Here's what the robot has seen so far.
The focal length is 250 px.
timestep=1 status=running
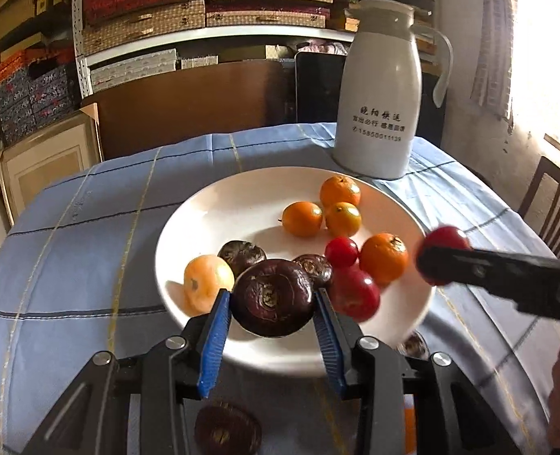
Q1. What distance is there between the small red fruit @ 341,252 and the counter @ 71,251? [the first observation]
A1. Approximately 0.320 m

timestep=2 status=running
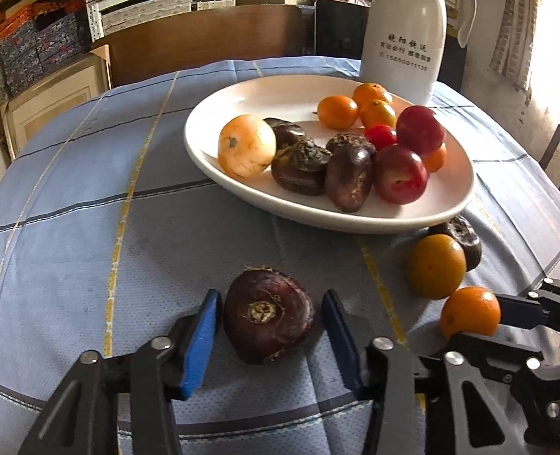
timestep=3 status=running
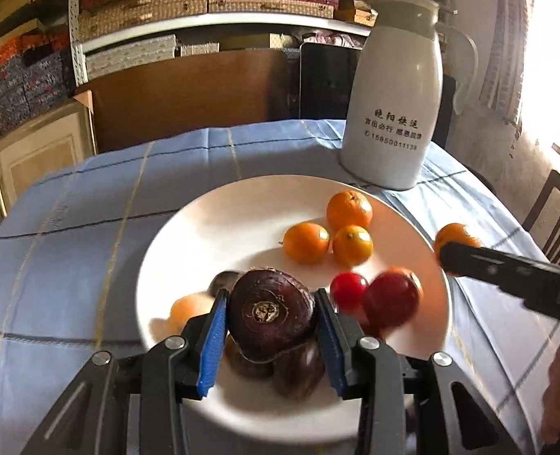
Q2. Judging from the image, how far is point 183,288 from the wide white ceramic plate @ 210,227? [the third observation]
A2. Approximately 0.072 m

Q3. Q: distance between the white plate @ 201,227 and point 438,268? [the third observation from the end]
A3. Approximately 0.220 m

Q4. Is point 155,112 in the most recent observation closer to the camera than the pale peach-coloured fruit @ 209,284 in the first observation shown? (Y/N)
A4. N

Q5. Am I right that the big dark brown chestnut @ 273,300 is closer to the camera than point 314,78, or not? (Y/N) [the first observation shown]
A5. Y

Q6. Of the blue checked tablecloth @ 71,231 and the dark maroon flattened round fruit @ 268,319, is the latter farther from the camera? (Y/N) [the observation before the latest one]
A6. N

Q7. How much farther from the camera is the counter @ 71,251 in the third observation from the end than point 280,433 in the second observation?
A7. 0.154 m

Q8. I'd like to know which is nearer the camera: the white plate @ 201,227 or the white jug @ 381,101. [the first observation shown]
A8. The white plate

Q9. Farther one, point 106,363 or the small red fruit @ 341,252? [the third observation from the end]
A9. The small red fruit @ 341,252

